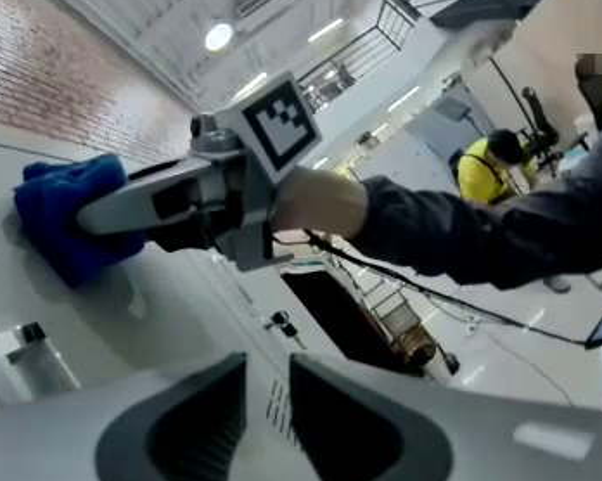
**Question:** Determine the distance from the spot at pixel (433, 166) to the cloth near (61, 220). No need to be exact.
**Answer:** 4.5 m

